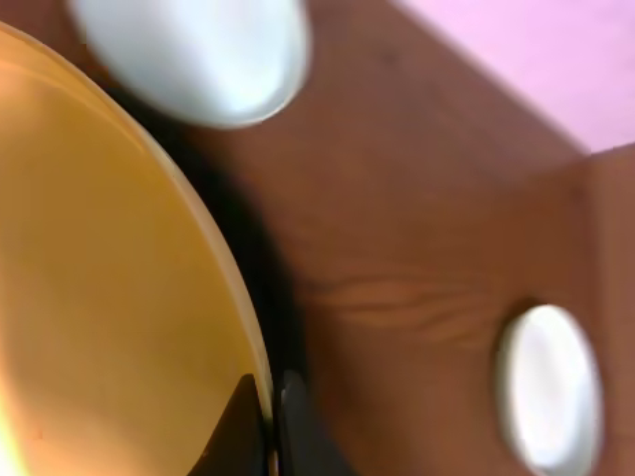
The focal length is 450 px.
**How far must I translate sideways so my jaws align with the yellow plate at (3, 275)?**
Looks like 8.1 centimeters to the left.

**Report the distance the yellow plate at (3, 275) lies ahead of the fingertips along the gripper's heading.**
Roughly 5.1 centimeters.

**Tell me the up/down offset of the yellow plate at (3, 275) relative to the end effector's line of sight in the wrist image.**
Nudge it 0.4 centimeters up.

